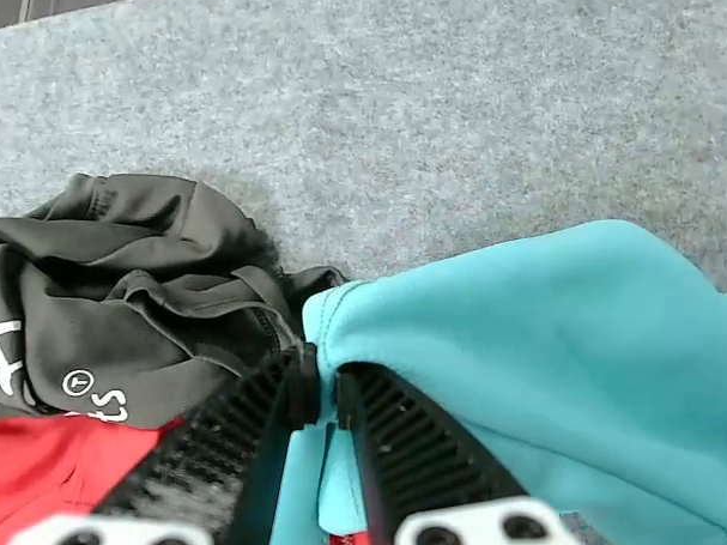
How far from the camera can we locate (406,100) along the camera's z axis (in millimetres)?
302

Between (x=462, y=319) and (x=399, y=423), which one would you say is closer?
(x=399, y=423)

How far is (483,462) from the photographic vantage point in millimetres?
90

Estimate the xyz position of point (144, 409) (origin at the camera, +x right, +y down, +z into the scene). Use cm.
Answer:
(-9.6, 6.0, 23.6)

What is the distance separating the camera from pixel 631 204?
26.1 cm

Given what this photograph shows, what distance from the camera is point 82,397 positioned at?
0.233 metres

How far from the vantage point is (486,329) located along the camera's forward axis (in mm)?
142

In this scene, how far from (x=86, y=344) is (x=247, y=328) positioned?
0.227 ft

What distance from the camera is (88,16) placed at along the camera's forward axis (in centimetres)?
38.2

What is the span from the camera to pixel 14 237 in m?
0.249

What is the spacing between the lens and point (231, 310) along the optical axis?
0.246 metres

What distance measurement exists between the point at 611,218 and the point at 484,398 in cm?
16.0

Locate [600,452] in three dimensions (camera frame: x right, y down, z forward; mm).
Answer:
(62, 47, 146)

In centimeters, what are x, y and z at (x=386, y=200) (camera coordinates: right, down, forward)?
(1.2, -3.9, 29.3)

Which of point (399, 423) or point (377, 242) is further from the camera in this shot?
point (377, 242)

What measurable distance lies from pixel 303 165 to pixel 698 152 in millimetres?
197

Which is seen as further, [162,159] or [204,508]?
[162,159]

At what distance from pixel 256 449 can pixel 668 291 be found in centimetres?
11.7

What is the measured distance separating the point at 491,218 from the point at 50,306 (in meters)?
0.209

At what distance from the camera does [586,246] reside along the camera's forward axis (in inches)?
5.75

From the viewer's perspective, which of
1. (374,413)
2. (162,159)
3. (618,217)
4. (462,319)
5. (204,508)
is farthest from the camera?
(162,159)

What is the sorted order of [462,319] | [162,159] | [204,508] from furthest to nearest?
1. [162,159]
2. [462,319]
3. [204,508]

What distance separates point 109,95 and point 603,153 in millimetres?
307
